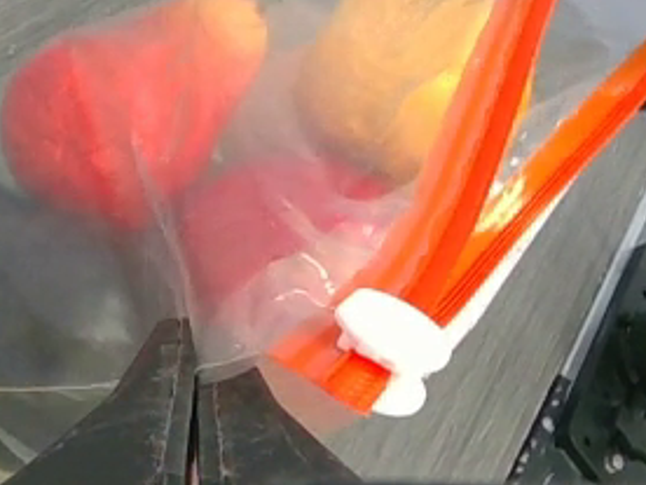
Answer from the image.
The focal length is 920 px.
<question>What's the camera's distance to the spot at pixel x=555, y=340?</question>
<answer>Approximately 55.9 cm.</answer>
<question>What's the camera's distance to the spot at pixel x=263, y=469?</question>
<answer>Approximately 8.6 cm.</answer>
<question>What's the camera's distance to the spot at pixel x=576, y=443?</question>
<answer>Approximately 52.3 cm.</answer>
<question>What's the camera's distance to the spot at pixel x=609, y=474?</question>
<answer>Approximately 53.3 cm.</answer>
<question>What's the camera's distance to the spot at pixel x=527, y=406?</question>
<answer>Approximately 51.8 cm.</answer>
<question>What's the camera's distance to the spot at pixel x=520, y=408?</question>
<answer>Approximately 51.5 cm.</answer>
